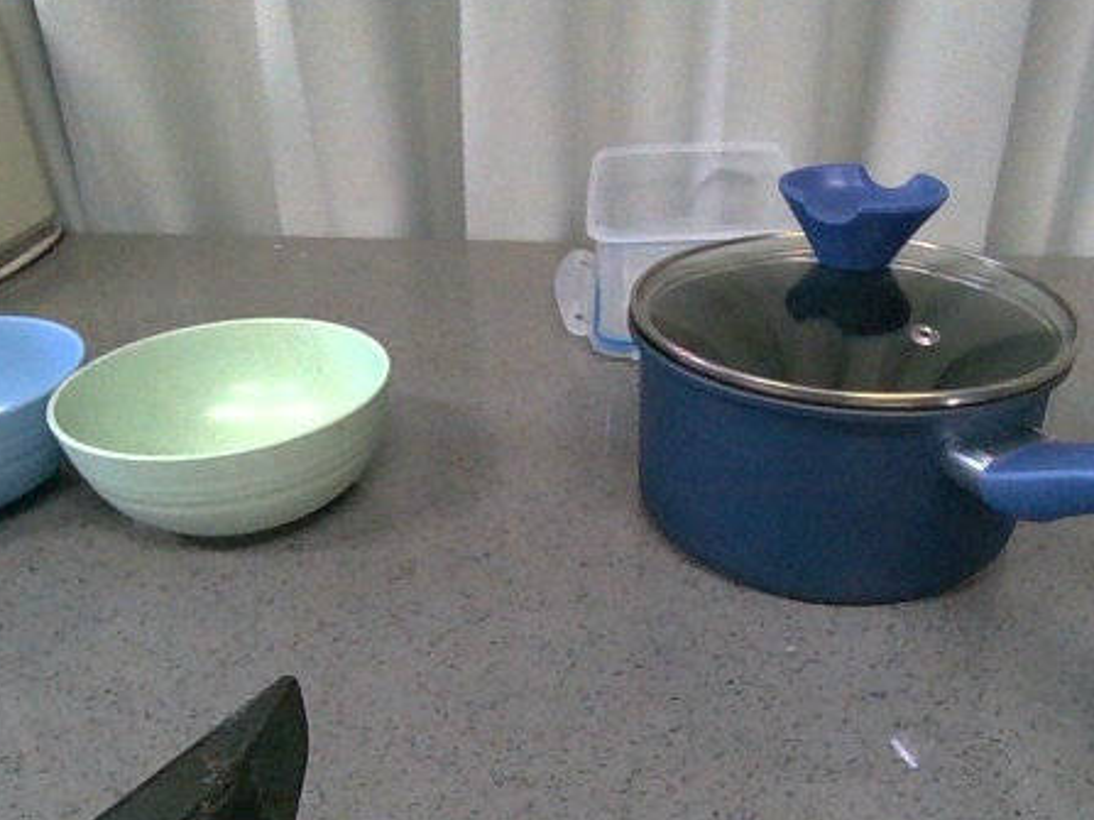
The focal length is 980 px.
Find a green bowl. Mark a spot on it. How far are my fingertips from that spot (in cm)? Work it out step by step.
Where the fingertips would meet: pixel (684, 705), depth ≈ 10.0 cm
Green bowl: pixel (223, 427), depth ≈ 45.7 cm
Ahead = object depth - fingertip depth = 45.7 - 10.0 = 35.7 cm
Right of the fingertips ≈ -18.8 cm
Down from the fingertips ≈ -5.0 cm
Total distance = sqrt(ahead^2 + right^2 + down^2) = sqrt(35.7^2 + (-18.8)^2 + (-5.0)^2) = 40.7 cm
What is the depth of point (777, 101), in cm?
68.2
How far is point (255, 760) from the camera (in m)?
0.086
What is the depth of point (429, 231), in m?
0.778
